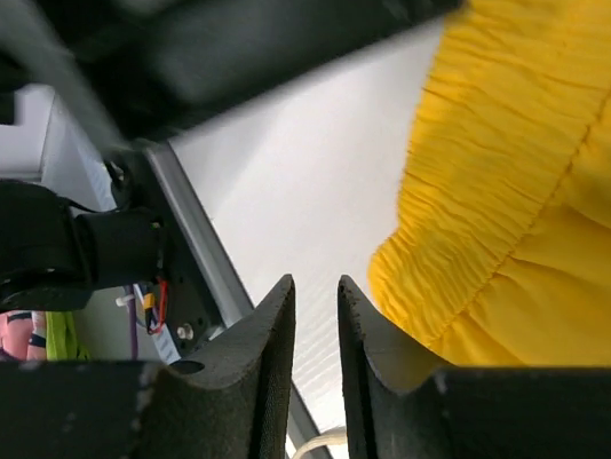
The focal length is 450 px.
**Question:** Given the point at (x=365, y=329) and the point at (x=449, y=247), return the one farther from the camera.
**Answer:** point at (x=449, y=247)

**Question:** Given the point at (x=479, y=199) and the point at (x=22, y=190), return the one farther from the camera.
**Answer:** point at (x=22, y=190)

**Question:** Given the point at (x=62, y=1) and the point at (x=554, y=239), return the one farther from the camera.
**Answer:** point at (x=554, y=239)

